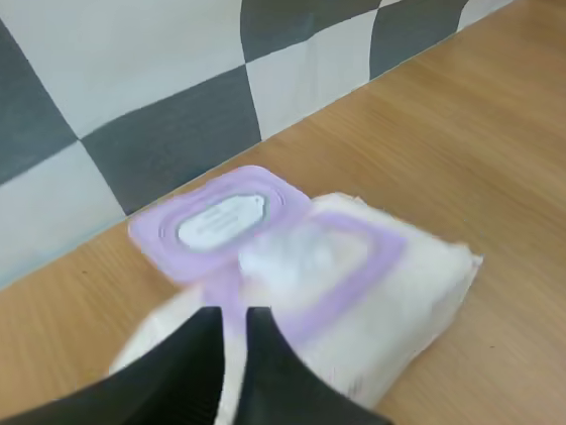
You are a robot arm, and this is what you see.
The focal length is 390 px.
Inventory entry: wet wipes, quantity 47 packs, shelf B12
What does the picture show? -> A soft white pack with an open lilac lid lies on a wooden surface beside a grey-and-white checkered area, with dark gripper fingers in front of it.
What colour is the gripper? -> Black
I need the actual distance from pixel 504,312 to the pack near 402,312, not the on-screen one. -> 11.8 cm
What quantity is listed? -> 47 packs
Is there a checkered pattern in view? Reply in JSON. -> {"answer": "yes"}
